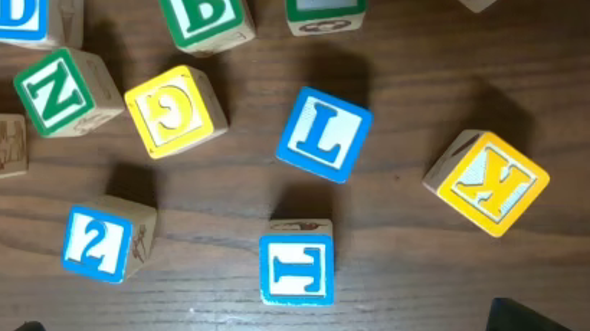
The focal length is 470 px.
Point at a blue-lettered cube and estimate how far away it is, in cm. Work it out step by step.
Position in the image: (327, 128)
Endpoints: (309, 172), (340, 99)
Size in the image = √((340 - 309)² + (172 - 99)²) = 79 px
Actual size ≈ 3.0 cm
Depth = focal length × actual size / size in the image = 470 × 3.0 / 79 = 17.8 cm
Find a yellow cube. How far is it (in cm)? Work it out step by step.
Position in the image: (174, 105)
Endpoints: (159, 76), (192, 145)
Size in the image = √((192 - 159)² + (145 - 76)²) = 76 px
Actual size ≈ 3.1 cm
Depth = focal length × actual size / size in the image = 470 × 3.1 / 76 = 19.2 cm
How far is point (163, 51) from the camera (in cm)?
21.8
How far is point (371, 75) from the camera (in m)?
0.20
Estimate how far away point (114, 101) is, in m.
0.21
